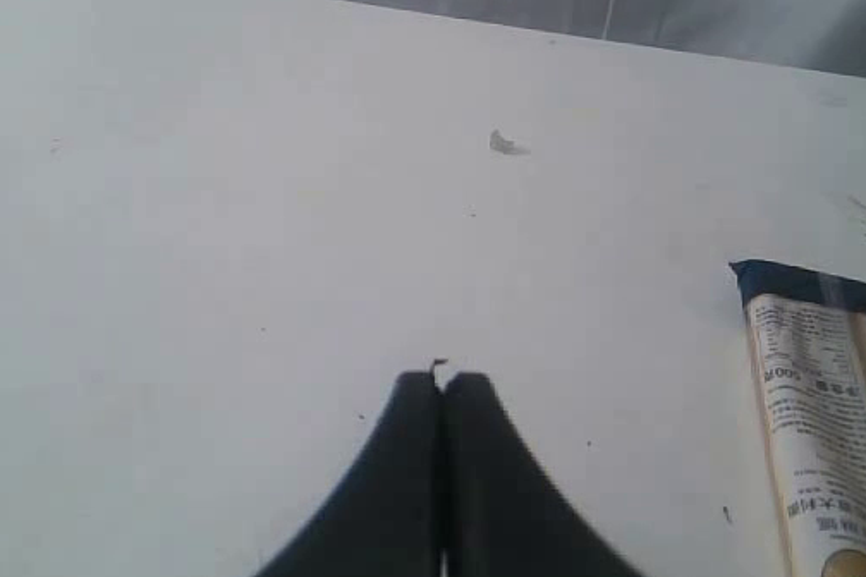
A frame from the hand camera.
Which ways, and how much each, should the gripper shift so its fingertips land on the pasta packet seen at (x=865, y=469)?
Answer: I'd say 0.160 metres to the right, 0.132 metres down and 0.164 metres forward.
